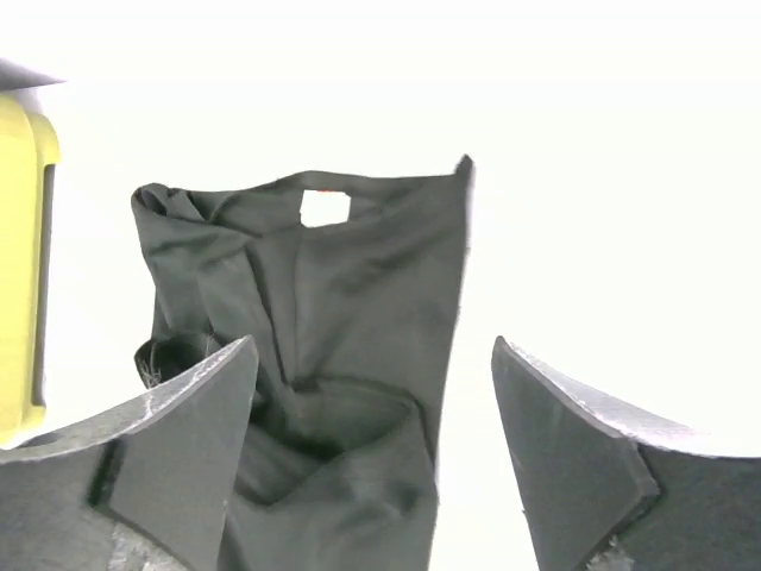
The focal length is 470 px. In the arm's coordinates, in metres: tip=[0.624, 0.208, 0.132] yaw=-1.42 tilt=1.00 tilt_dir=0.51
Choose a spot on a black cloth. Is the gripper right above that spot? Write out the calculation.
Black cloth: pixel (347, 306)
Spot straight below the gripper: (473, 333)
Gap right in the image ≈ -0.077 m
Gap up in the image ≈ 0.015 m
Image right, in the arm's axes = (cos(yaw), sin(yaw)) = (cos(-1.42), sin(-1.42)) = (0.150, -0.989)
Image up, in the arm's axes = (-sin(yaw), cos(yaw)) = (0.989, 0.150)
Move = gap right × image right + gap up × image up = -0.077 × (0.150, -0.989) + 0.015 × (0.989, 0.150) = (0.003, 0.078) m
Target = tip + move = (0.624, 0.208) + (0.003, 0.078) = (0.627, 0.286) m
Length of the move = √(0.003² + 0.078²) = 0.078 m
Lined up (within 0.02 m)? 0.078 ≥ 0.02, so no
